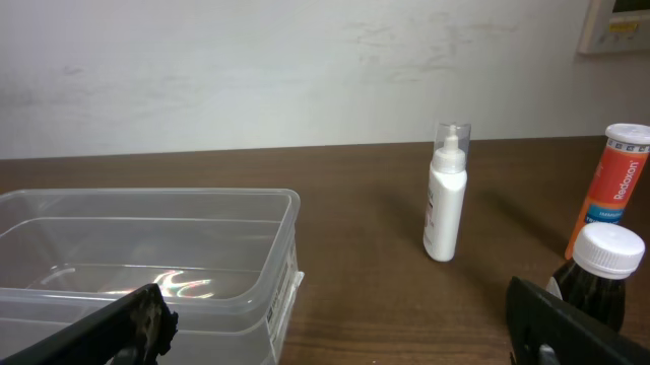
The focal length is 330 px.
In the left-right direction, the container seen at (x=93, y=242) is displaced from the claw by 25 centimetres left.
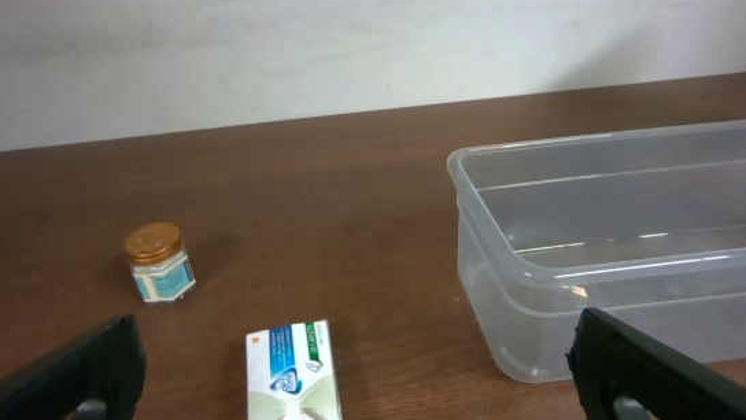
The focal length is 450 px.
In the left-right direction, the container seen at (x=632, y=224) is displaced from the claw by 21 centimetres right.
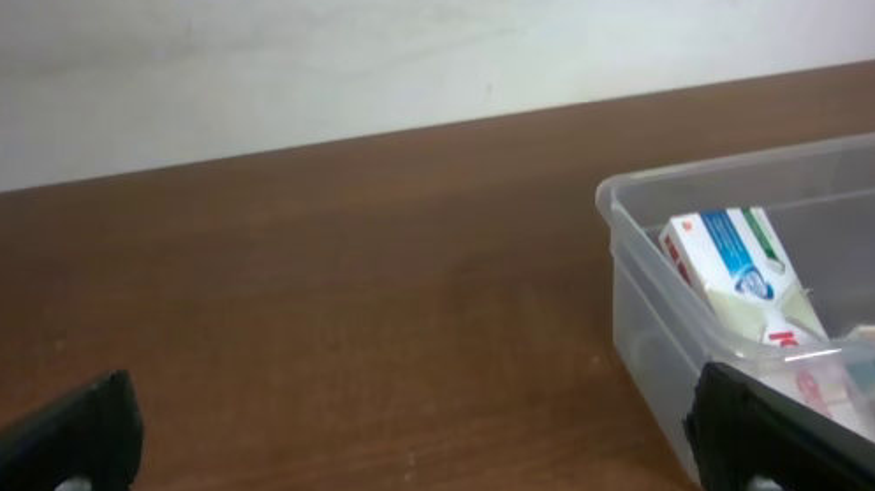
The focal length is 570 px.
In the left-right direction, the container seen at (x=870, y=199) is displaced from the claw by 25 centimetres right.
